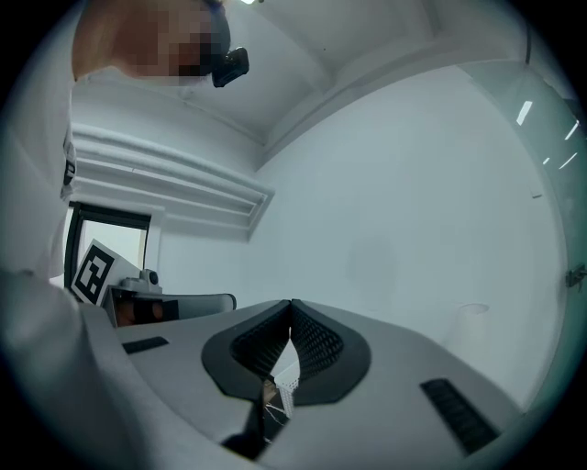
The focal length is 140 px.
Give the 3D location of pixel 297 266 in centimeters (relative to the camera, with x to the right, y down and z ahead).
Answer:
(2.1, 25.5, 105.5)

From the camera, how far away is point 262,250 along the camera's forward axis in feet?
4.555

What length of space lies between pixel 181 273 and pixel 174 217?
0.521 metres

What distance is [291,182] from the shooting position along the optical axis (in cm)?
122.8

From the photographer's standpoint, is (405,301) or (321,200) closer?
(405,301)

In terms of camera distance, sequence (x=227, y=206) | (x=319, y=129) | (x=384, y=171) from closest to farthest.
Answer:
(x=384, y=171) → (x=319, y=129) → (x=227, y=206)

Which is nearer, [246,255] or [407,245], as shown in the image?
[407,245]

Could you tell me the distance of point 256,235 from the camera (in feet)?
4.940

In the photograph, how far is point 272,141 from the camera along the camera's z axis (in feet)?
5.952

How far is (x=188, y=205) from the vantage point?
116.5cm

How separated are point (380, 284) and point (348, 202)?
1.681 ft

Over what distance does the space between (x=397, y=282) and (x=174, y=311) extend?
82.1 centimetres

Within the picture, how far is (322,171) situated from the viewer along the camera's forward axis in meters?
0.999

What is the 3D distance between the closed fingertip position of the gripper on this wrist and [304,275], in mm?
937

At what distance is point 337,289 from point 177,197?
1586 millimetres

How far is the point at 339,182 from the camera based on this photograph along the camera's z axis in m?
0.889

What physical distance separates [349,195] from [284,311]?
0.868m

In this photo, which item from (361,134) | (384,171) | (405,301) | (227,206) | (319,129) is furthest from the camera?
(227,206)

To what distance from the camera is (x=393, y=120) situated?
0.631 m

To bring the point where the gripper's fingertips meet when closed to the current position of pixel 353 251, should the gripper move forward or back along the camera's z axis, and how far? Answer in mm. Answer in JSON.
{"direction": "forward", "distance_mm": 671}

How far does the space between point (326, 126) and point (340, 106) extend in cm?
39.4

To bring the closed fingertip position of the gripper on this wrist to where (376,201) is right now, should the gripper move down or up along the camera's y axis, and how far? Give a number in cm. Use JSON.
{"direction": "up", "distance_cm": 23.6}

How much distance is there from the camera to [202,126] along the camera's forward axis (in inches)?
50.44

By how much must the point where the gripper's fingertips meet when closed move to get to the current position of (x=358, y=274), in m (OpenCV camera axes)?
(0.369, 0.179, 0.634)

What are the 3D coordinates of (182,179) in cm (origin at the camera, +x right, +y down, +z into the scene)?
(-95.0, -45.7, 93.6)

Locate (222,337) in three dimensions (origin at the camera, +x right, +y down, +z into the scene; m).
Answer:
(-0.032, 0.046, 0.049)

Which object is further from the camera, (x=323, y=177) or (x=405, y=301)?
(x=323, y=177)
